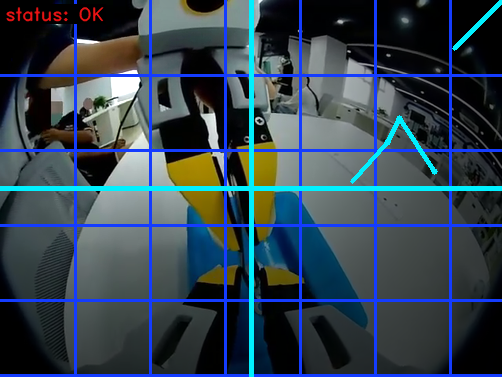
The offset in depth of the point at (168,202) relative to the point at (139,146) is -16.5cm.
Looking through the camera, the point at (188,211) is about 15.8cm away.
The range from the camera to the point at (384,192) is 30.7cm.
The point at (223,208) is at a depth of 7.2cm.
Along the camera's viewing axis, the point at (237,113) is 8.0cm out.
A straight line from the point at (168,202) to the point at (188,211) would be 10.5cm long.
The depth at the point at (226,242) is 7.2cm.
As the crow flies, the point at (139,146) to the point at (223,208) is 48.8cm.
